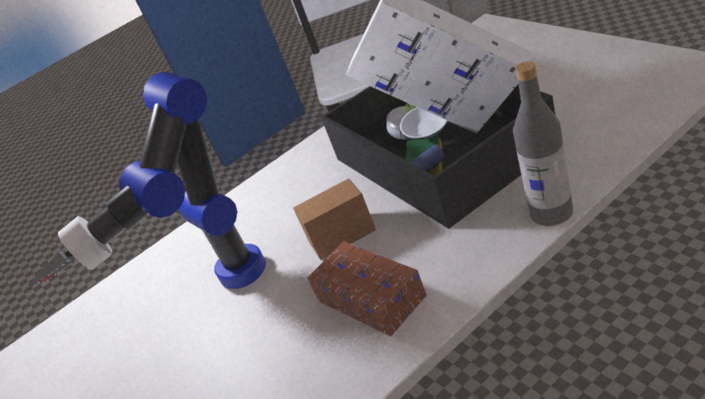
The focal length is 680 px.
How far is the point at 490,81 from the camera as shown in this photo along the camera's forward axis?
4.258 feet

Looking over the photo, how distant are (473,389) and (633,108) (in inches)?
32.92

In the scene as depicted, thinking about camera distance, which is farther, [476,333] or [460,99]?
[476,333]

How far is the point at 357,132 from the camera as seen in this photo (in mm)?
1569

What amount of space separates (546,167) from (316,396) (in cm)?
52.5

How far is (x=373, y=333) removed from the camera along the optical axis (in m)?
1.13

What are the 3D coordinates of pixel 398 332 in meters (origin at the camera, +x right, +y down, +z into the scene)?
(0.076, 0.218, 1.117)

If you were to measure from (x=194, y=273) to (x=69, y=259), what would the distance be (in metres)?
0.38

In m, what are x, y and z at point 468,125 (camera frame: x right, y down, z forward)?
(0.240, -0.154, 1.408)

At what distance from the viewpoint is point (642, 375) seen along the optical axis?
65.79 inches

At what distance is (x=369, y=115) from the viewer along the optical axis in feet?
5.15

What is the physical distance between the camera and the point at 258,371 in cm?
114.4

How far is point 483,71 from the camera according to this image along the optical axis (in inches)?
50.49

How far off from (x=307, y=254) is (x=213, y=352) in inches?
10.32

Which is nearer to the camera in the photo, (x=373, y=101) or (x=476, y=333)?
(x=373, y=101)

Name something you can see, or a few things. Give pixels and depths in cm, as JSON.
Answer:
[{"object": "box", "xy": [367, 287], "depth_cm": 112.7}, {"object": "cylinder", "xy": [429, 158], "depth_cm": 135.0}, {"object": "bottle", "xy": [540, 153], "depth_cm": 110.2}, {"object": "bowl", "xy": [421, 124], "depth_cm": 147.0}]

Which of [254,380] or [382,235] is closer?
[254,380]

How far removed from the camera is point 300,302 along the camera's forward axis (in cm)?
124.3
